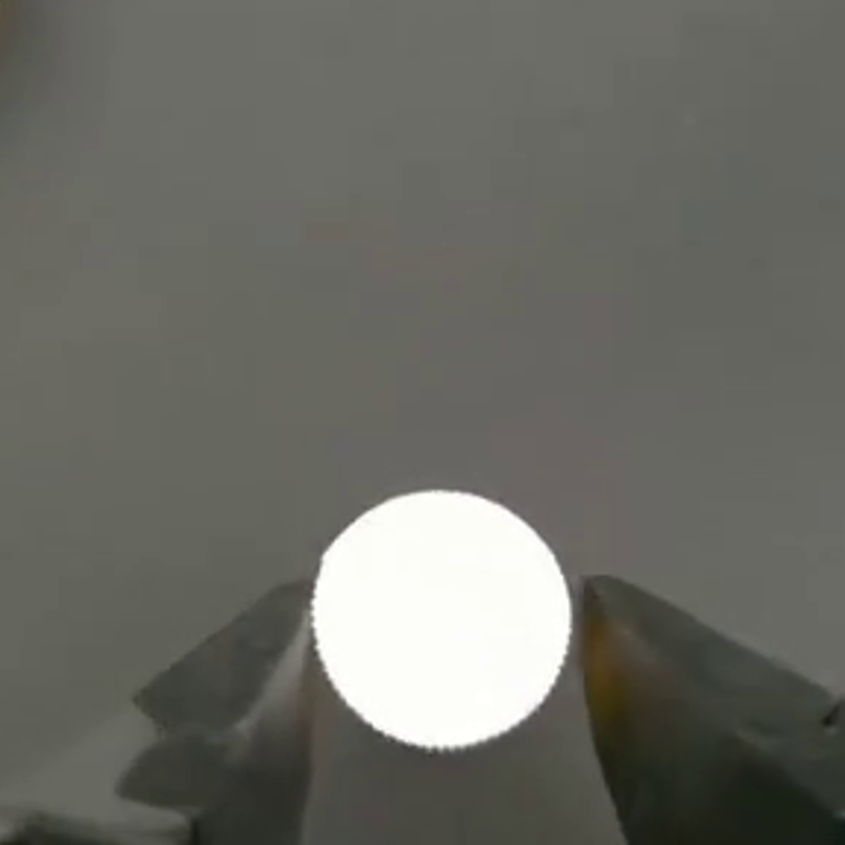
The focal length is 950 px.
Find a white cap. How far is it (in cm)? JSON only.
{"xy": [444, 594], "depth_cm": 10.2}
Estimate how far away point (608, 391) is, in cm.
16.9
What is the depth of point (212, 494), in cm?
17.2
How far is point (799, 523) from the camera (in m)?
0.158
